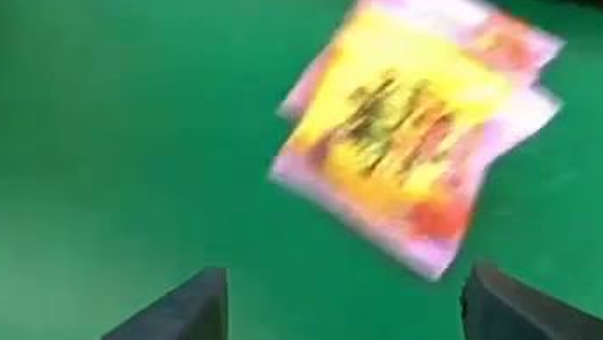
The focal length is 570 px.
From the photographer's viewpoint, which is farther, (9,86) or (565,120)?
(9,86)

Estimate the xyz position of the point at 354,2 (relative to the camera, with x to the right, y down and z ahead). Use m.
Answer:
(0.023, -0.072, 0.247)

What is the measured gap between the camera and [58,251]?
0.237 meters

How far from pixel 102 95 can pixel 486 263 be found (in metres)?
0.176

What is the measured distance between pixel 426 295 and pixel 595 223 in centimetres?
6.9

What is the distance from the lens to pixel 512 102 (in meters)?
0.209

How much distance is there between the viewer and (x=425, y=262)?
0.214 m

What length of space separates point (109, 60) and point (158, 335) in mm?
208

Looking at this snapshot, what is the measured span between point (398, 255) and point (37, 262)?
0.150 metres

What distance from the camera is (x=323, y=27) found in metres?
0.246

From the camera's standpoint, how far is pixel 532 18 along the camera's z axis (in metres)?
0.235

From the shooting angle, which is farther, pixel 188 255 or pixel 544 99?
pixel 188 255

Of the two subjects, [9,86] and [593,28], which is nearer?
[593,28]

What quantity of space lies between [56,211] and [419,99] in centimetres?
15.8

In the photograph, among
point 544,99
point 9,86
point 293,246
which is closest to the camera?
point 544,99

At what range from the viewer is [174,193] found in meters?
0.237

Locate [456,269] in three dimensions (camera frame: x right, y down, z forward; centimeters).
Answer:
(5.9, 3.8, 21.6)

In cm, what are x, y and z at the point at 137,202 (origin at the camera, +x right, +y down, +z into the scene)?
(-6.9, 1.4, 23.8)

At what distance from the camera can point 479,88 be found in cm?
21.3

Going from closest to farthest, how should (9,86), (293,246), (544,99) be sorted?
(544,99) < (293,246) < (9,86)

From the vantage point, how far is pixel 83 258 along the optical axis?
235 millimetres

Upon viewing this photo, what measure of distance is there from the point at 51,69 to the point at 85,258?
0.089m

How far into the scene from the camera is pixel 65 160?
0.809 ft
